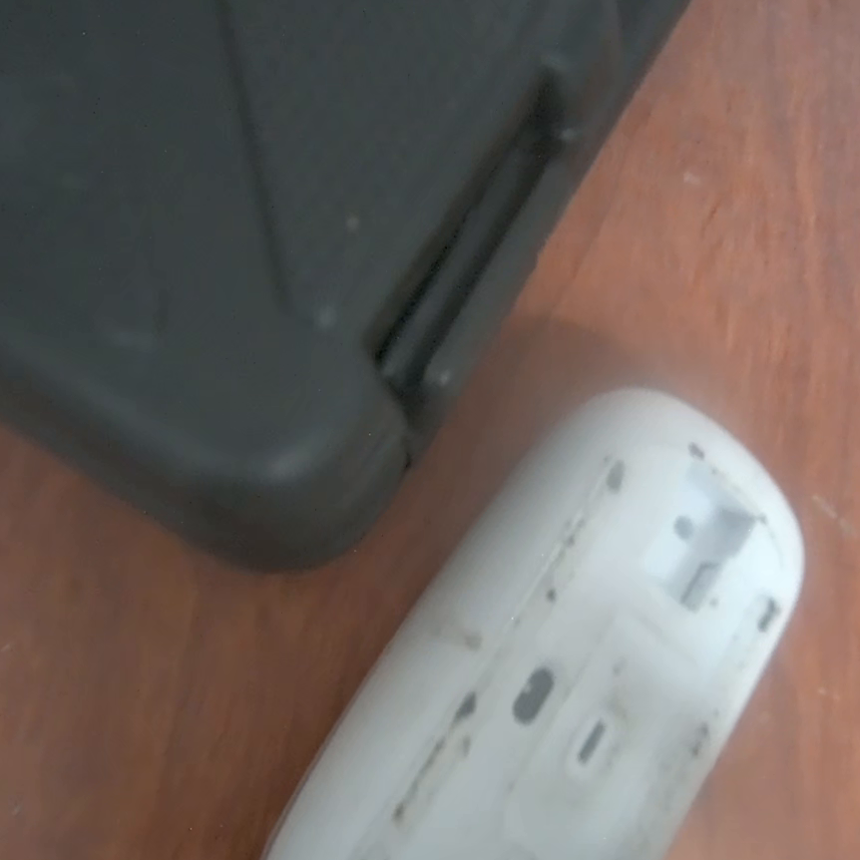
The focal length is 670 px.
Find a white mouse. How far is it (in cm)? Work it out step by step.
Pixel: (479, 825)
Edges: (370, 674), (671, 839)
Apparent size = √((671 − 370)² + (839 − 674)²) = 343 px
Physical size ≈ 5.3 cm
Distance = focal length × physical size / apparent size = 670 × 5.3 / 343 = 10.4 cm
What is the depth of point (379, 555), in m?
0.124
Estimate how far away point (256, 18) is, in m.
0.062
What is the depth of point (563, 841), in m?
0.100
